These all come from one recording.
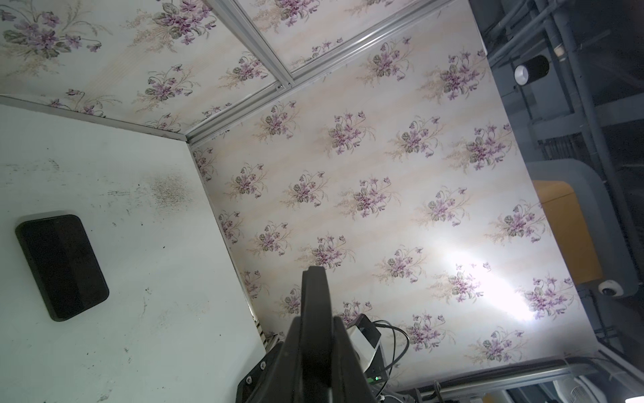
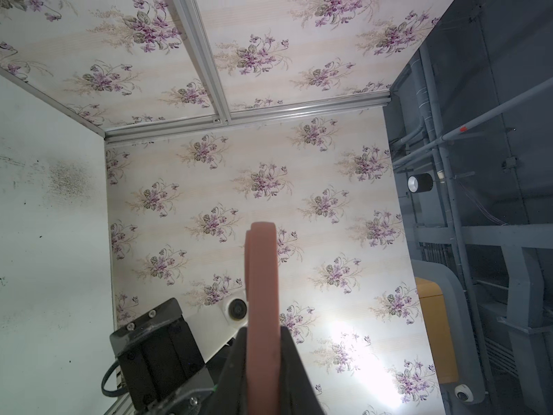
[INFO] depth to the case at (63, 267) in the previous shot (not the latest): 358 millimeters
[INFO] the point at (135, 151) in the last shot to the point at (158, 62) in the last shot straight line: 347 millimeters
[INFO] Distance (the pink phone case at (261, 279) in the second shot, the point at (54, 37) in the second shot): 630 millimeters
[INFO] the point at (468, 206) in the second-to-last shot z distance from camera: 695 millimeters
